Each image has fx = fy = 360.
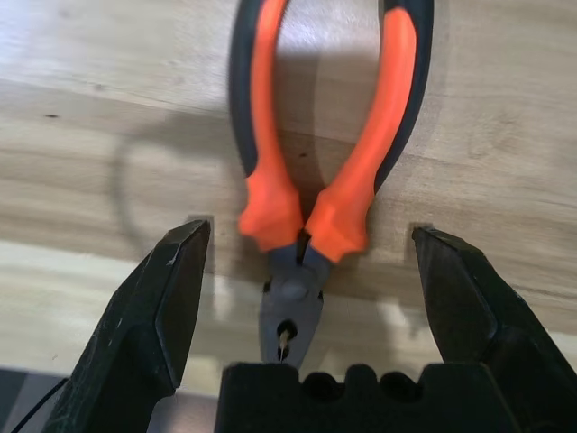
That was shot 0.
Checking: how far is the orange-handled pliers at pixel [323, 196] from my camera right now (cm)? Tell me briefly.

Roughly 10.9 cm from the viewpoint.

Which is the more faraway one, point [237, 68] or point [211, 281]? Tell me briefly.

Looks like point [211, 281].

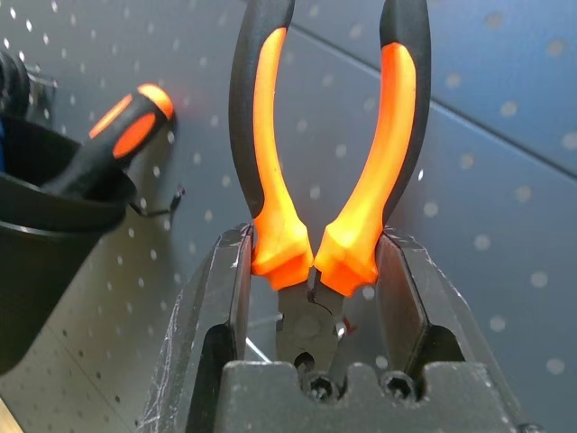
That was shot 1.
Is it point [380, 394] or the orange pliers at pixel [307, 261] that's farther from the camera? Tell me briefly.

The orange pliers at pixel [307, 261] is further.

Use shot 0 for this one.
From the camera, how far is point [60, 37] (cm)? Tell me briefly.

That's 11.1 cm.

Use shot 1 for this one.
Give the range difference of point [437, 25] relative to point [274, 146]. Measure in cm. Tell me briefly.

3.1 cm farther.

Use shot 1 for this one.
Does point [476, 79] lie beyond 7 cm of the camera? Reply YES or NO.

YES

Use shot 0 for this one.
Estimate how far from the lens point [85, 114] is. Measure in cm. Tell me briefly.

Close to 11.7 cm.

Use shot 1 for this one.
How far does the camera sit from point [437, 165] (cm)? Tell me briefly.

Somewhere near 15.3 cm.

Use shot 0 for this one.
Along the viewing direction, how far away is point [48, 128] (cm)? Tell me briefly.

It's roughly 11.9 cm from the lens.

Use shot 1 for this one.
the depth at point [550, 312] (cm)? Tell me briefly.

Depth: 13.8 cm.

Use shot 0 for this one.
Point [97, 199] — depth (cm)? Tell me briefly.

Estimated at 12.5 cm.

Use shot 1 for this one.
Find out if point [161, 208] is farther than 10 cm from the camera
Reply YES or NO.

YES

